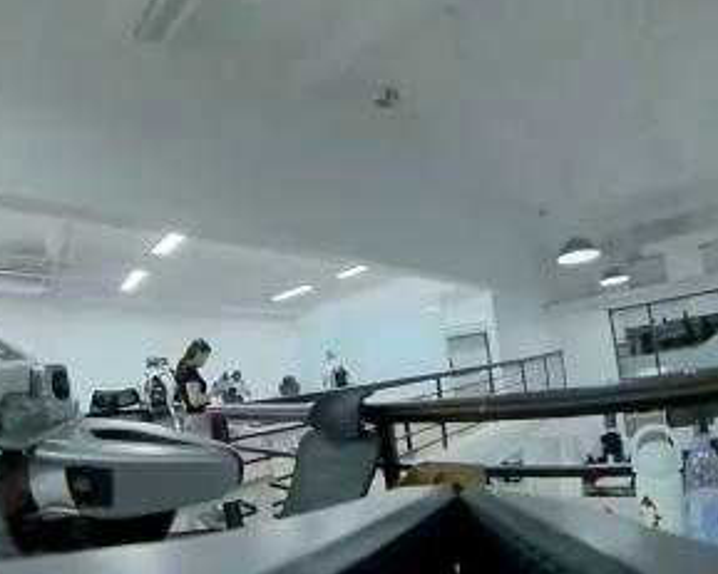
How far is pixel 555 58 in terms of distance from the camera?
8.751 feet

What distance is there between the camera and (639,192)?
13.868 feet

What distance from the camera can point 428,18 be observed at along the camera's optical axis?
2.466m

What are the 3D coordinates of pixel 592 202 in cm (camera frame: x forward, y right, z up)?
(460.1, 330.1, 127.4)

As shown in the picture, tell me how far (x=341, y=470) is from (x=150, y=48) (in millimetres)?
3053

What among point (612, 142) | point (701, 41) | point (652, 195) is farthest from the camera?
point (652, 195)

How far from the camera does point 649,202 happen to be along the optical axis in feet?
14.449

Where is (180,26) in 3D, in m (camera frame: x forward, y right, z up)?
(2.395, -1.367, 1.825)

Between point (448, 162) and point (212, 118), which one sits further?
point (448, 162)

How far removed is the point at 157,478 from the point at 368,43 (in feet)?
10.432

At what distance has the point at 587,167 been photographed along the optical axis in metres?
3.954

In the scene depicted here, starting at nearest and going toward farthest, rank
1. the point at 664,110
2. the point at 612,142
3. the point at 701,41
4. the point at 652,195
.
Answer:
the point at 701,41 < the point at 664,110 < the point at 612,142 < the point at 652,195

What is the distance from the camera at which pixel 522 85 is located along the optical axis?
9.873 ft

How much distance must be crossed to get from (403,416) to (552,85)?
334.3 cm

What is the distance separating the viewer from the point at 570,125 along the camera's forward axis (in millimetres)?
3378

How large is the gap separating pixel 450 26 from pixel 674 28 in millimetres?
1943

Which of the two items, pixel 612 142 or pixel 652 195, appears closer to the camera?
pixel 612 142

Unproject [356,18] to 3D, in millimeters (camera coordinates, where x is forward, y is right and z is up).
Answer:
(2455, -110, 1948)

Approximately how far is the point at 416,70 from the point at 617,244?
431.1cm

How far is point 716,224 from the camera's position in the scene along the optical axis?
4.012 m

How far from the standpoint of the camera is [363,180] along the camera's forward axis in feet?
11.790

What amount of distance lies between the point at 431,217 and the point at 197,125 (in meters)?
2.510
